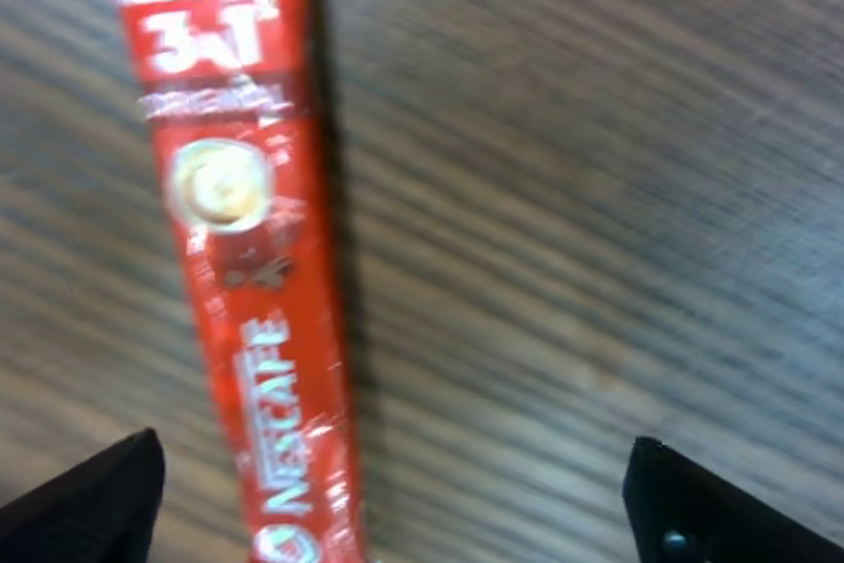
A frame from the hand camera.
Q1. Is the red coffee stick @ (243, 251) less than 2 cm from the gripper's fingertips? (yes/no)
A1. No.

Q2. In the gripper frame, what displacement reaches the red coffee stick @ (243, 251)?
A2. Left 2.7 cm / up 3.4 cm / forward 1.6 cm.

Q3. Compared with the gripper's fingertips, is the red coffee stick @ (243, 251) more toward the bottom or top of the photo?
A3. Top.

